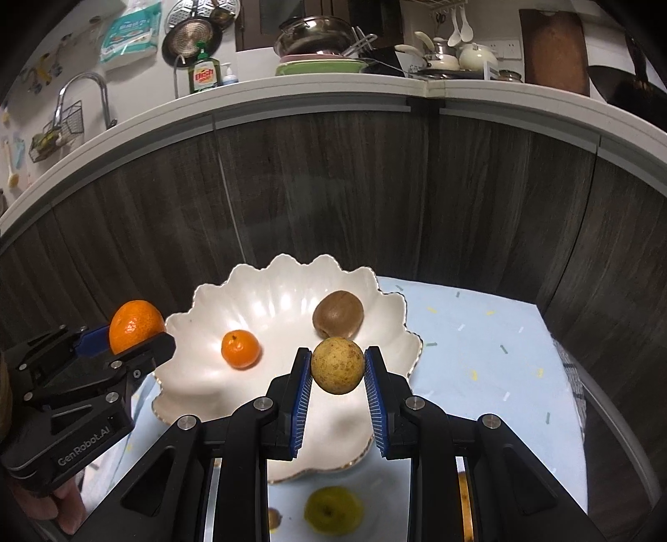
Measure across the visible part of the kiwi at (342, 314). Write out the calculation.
Real span ≈ 5.9 cm
Opposite edges: (312, 314), (364, 315)
Apparent span = √((364 - 312)² + (315 - 314)²) = 52 px
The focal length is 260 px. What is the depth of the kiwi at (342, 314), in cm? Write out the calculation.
Distance = focal length · real span / apparent span = 260 · 5.9 / 52 = 29.5 cm
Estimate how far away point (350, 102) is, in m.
0.395
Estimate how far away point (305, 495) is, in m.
0.175
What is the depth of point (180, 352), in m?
0.256
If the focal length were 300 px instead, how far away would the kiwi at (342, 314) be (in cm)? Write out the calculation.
Distance = focal length · real span / apparent span = 300 · 5.9 / 52 = 34.0 cm
